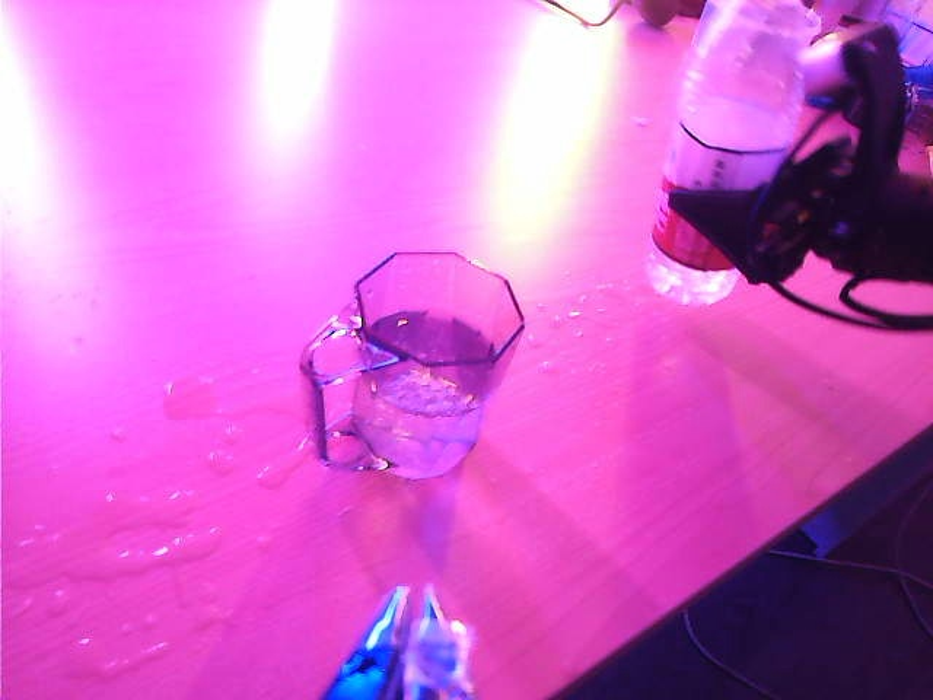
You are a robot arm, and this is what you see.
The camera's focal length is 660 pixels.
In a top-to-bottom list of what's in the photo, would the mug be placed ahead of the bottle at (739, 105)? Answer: no
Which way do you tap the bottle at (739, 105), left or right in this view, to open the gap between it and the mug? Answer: right
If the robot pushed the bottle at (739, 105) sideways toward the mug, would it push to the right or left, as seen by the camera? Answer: left
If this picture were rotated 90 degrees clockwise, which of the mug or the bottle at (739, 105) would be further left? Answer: the mug
